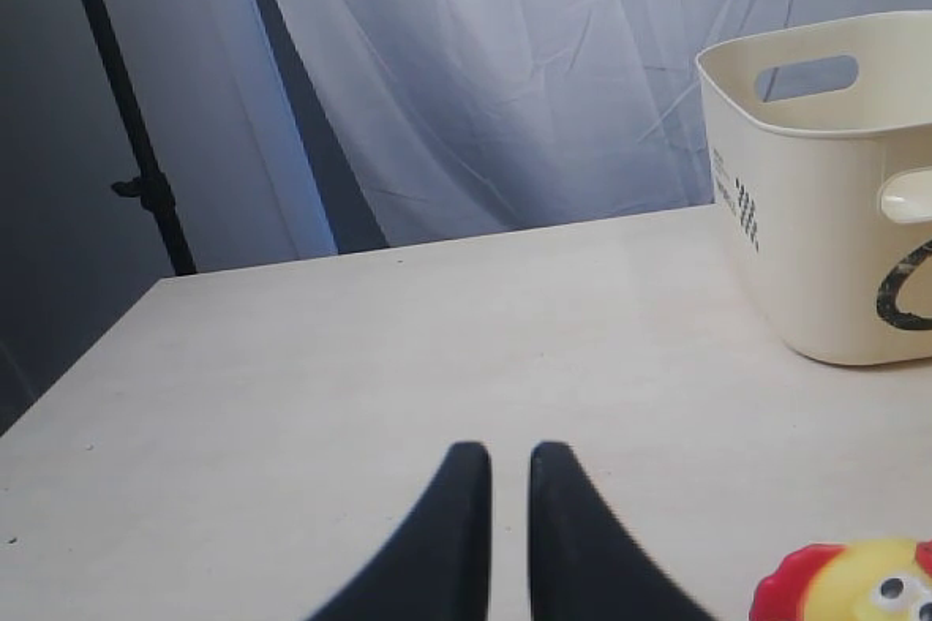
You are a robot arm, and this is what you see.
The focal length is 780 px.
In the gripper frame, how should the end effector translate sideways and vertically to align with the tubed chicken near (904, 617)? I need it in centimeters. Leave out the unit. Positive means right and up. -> 11.6, -10.0
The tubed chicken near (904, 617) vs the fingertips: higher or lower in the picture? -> lower
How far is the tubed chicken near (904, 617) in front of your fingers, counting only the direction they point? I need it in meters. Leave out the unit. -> 0.082
